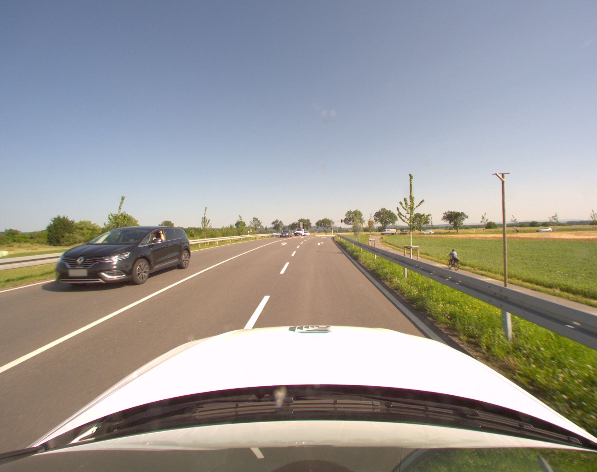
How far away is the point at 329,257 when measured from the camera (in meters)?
14.1

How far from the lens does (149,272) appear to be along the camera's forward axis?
7916 mm

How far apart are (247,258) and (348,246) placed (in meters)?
8.69

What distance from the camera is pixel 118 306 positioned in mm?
5375

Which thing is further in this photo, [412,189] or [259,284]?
[412,189]

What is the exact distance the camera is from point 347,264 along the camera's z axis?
11.1 m

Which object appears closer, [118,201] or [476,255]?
[118,201]

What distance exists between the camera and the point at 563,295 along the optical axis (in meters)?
12.3

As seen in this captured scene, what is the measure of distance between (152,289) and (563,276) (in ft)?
74.2

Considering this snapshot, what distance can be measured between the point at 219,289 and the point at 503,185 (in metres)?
8.59

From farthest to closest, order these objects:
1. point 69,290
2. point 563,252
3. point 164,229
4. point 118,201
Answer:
point 563,252
point 118,201
point 164,229
point 69,290

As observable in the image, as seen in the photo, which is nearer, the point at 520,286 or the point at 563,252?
the point at 520,286

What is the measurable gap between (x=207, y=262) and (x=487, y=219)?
283 feet

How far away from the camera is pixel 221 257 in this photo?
14607 mm

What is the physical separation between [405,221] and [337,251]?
16.4 ft

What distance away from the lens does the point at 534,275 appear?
15.9 metres

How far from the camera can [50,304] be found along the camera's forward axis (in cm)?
555

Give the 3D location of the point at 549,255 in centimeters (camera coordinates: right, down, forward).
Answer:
(2579, 197, 2564)

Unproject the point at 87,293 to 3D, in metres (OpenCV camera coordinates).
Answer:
(-5.23, 1.40, 6.55)

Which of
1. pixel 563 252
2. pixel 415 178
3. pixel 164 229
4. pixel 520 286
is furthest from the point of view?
pixel 563 252

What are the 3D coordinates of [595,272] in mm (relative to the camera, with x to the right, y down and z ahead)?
(19514, 2367, 16338)

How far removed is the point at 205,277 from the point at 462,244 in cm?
4348

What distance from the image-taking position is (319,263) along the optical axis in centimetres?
1125
